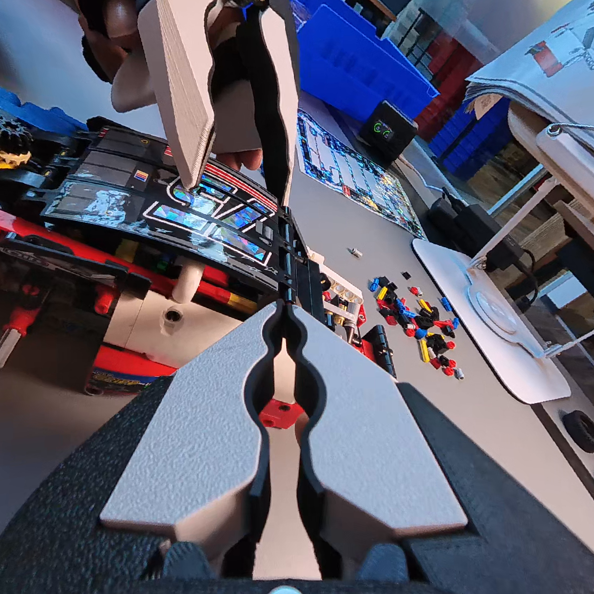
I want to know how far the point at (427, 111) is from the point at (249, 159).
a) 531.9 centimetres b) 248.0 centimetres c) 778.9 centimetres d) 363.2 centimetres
a) 531.9 centimetres
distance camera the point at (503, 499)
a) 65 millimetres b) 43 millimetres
a) 65 millimetres
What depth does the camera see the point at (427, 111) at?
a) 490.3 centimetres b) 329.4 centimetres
a) 490.3 centimetres
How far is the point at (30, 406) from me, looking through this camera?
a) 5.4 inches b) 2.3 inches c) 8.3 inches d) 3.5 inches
a) 5.4 inches
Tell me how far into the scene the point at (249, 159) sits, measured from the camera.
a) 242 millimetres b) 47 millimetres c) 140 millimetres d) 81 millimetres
a) 242 millimetres
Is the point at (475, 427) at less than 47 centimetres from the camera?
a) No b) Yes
b) Yes
